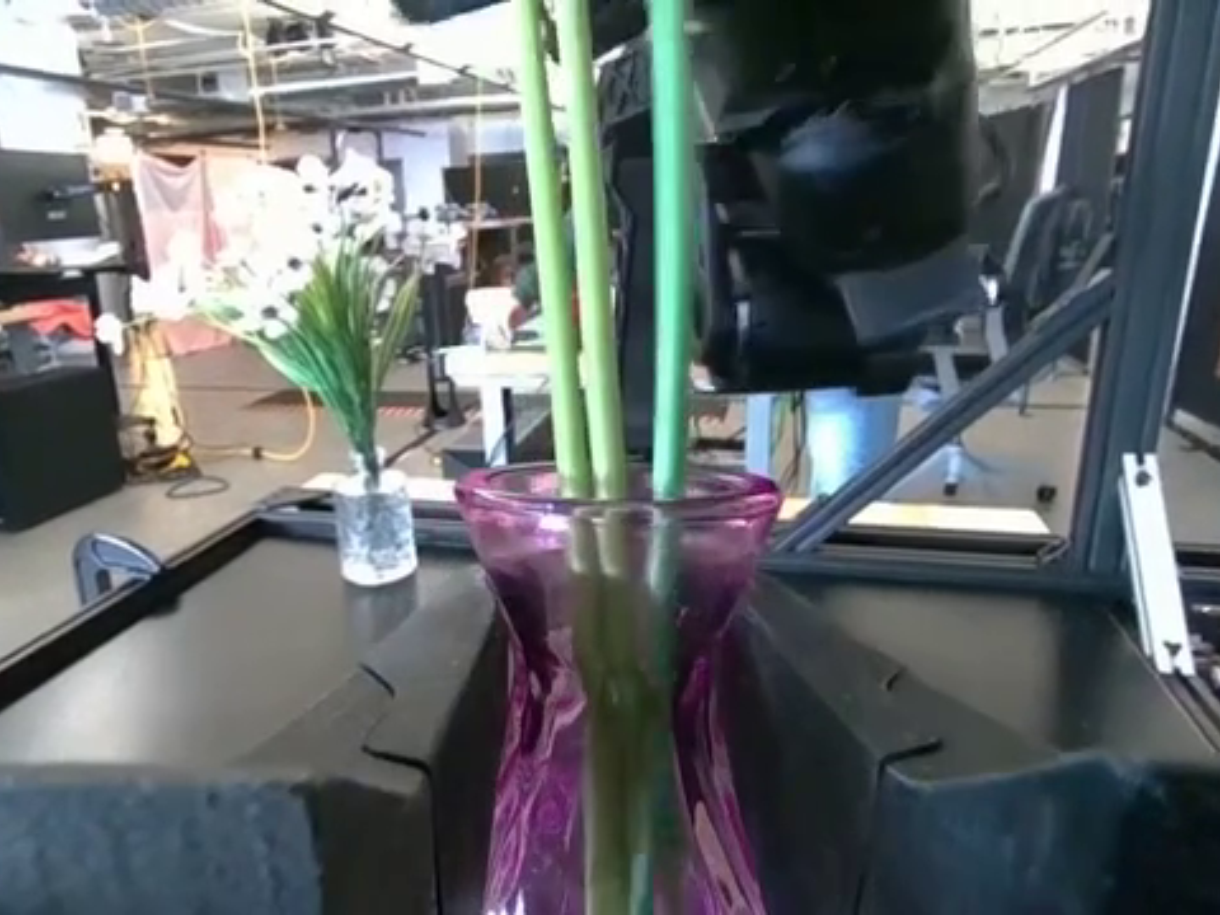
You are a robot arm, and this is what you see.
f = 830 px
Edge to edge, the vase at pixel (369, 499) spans 0.06 m.
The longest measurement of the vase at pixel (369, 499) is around 0.09 m.
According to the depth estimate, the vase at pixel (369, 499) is 0.67 m from the camera.
